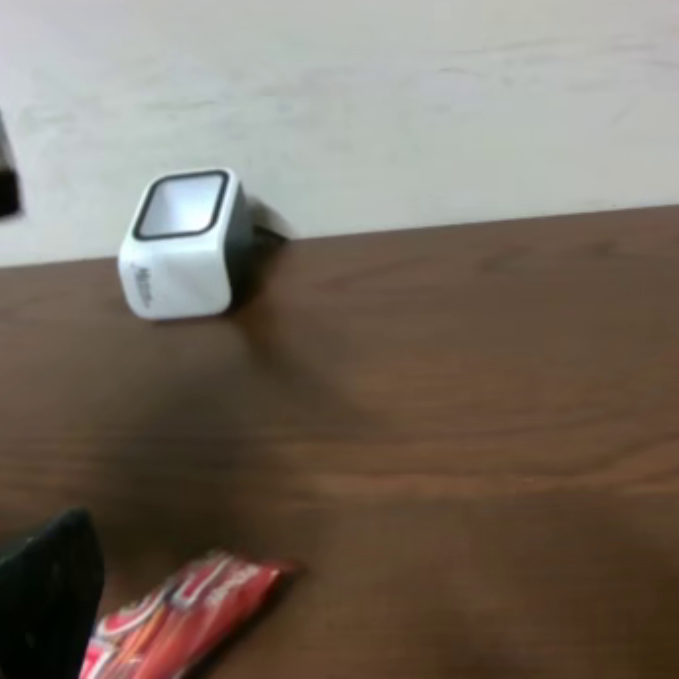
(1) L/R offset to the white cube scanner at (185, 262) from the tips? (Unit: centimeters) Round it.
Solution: Approximately 17 centimeters left.
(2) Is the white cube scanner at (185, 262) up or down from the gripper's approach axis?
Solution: Move the gripper down.
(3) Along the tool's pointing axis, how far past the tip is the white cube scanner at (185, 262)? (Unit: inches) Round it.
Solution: Roughly 15 inches.
